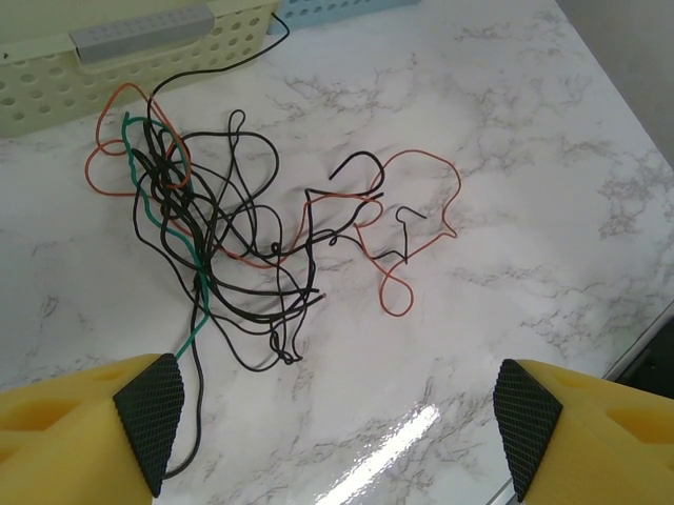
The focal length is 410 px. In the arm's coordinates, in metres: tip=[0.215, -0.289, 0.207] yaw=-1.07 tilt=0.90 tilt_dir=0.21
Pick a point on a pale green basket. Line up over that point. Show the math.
Pale green basket: pixel (50, 88)
Going straight down, the gripper lands at: (239, 390)
Gap right in the picture ≈ -0.130 m
Gap up in the picture ≈ 0.166 m
Picture right, in the arm's axes = (cos(yaw), sin(yaw)) = (cos(-1.07), sin(-1.07)) = (0.480, -0.877)
Picture up, in the arm's axes = (-sin(yaw), cos(yaw)) = (0.877, 0.480)
Move = gap right * picture right + gap up * picture up = -0.130 * (0.480, -0.877) + 0.166 * (0.877, 0.480) = (0.083, 0.194) m
Goal = tip + move = (0.215, -0.289) + (0.083, 0.194) = (0.298, -0.095) m
Length of the move = sqrt(0.083^2 + 0.194^2) = 0.211 m
Lined up to begin with (within 0.02 m)? 0.211 >= 0.02, so no
